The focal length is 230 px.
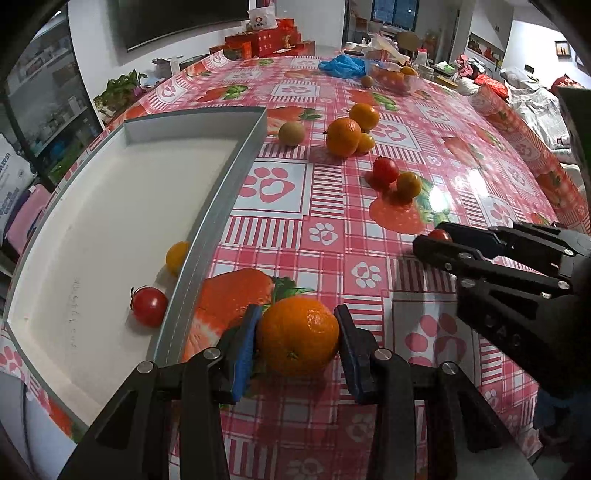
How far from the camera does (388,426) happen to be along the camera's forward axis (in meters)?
0.043

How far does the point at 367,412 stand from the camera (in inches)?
3.83

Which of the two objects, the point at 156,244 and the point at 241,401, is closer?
the point at 241,401

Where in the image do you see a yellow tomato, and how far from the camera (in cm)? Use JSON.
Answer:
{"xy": [176, 257], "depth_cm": 12.1}

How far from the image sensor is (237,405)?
10.0cm

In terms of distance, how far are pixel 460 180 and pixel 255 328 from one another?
25.5 centimetres

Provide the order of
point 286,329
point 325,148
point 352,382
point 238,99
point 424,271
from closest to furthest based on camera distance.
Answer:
point 352,382 < point 286,329 < point 424,271 < point 325,148 < point 238,99

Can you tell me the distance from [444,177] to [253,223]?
20.3 centimetres

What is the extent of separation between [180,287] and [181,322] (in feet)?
0.066

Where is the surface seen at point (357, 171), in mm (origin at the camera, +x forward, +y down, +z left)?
(194, -74, -54)

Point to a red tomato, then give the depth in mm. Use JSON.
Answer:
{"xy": [149, 307], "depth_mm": 102}

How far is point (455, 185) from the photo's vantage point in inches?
7.62

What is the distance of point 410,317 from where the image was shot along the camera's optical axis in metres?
0.126

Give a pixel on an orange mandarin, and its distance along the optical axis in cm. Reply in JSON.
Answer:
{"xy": [298, 337], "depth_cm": 8.9}

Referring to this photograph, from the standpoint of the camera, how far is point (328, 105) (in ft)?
0.891

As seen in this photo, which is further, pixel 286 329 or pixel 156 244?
pixel 156 244

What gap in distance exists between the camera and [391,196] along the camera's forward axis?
0.586 feet

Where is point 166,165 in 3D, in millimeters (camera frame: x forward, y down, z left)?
(194, -89, 136)

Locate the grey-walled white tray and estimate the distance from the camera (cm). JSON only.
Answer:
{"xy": [225, 192], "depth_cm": 14.4}

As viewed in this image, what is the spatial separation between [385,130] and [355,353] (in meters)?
0.265

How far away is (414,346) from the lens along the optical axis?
0.116 meters
